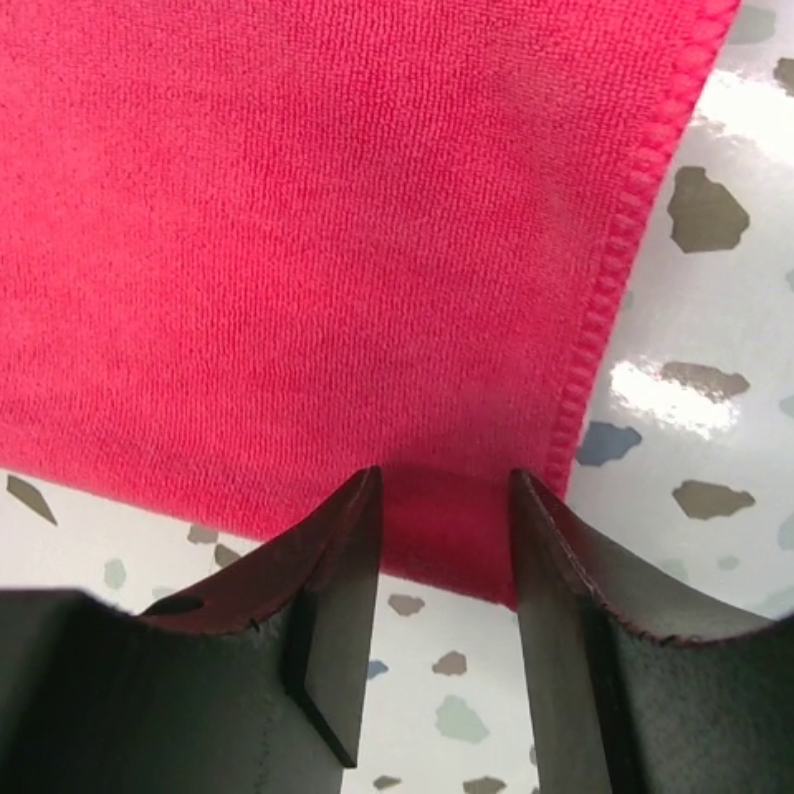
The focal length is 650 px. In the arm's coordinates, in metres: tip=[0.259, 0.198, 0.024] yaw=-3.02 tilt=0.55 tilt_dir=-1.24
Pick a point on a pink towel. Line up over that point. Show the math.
Pink towel: at (243, 252)
Going straight down, the gripper lands at: (447, 472)
Gap right in the picture ~ -0.046 m
Gap up in the picture ~ 0.050 m
Picture right, in the arm's axes = (cos(yaw), sin(yaw)) = (cos(-3.02), sin(-3.02)) = (-0.993, -0.121)
Picture up, in the arm's axes = (-sin(yaw), cos(yaw)) = (0.121, -0.993)
Move = gap right * picture right + gap up * picture up = -0.046 * (-0.993, -0.121) + 0.050 * (0.121, -0.993) = (0.052, -0.044) m
New position = tip + move = (0.259, 0.198) + (0.052, -0.044) = (0.311, 0.154) m
Length of the move = sqrt(0.052**2 + (-0.044)**2) = 0.068 m
Already lined up (within 0.02 m)? 0.068 >= 0.02, so no
